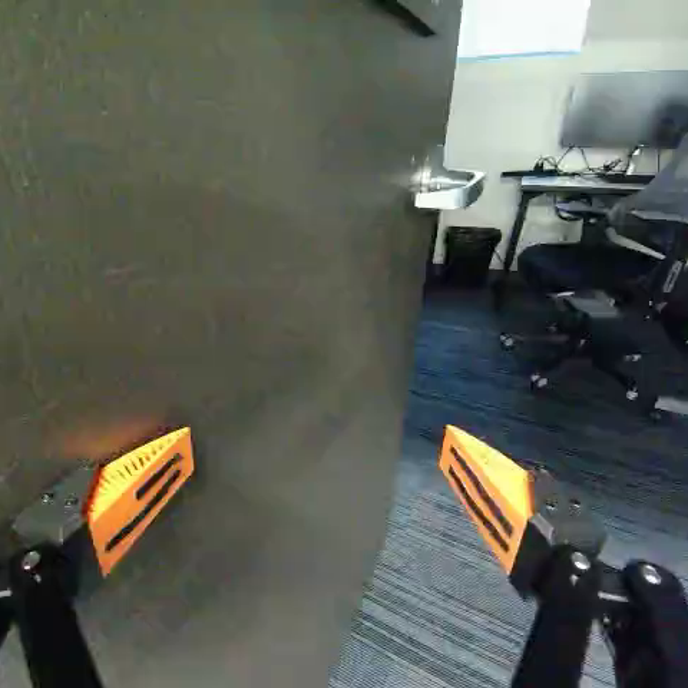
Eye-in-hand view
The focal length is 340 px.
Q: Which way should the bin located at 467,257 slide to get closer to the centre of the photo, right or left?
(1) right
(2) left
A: (2) left
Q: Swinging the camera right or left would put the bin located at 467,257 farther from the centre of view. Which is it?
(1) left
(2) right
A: (1) left
